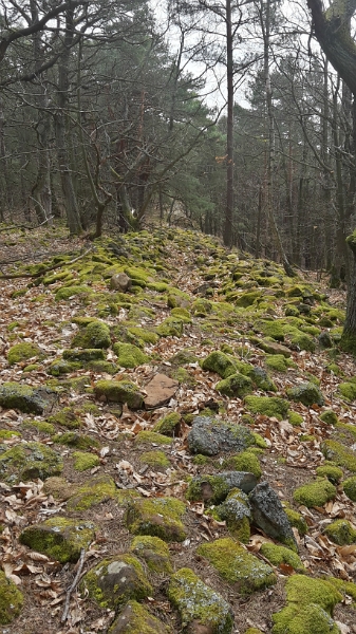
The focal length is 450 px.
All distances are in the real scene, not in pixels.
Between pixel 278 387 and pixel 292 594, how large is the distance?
346 cm

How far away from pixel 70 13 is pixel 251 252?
1750 cm

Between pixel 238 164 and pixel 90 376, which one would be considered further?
pixel 238 164

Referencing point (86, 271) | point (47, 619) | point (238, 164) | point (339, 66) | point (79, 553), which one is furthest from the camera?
point (238, 164)

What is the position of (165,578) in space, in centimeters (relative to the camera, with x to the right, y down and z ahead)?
(-7, 151, 257)

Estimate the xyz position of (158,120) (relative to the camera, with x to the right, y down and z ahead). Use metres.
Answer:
(-0.81, -8.30, 18.94)

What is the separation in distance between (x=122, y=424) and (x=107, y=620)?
7.70 ft

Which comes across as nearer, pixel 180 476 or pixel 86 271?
pixel 180 476

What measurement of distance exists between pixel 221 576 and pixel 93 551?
799 mm

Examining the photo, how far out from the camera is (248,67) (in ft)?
52.6

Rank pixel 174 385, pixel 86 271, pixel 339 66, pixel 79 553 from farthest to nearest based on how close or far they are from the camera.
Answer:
pixel 86 271
pixel 339 66
pixel 174 385
pixel 79 553

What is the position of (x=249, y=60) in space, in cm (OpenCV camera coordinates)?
(258, -920, 1605)

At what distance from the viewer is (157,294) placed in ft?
30.9

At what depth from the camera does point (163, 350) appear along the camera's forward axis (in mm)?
6531

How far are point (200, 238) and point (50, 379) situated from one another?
15037 millimetres

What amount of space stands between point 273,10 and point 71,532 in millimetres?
15302

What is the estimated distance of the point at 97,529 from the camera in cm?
291

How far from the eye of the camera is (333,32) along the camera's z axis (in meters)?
6.91

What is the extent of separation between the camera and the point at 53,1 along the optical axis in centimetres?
693

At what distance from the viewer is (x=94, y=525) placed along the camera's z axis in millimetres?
2932

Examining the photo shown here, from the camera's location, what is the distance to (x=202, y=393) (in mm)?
5352

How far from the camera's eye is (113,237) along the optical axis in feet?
46.5

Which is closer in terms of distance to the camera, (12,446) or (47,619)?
(47,619)
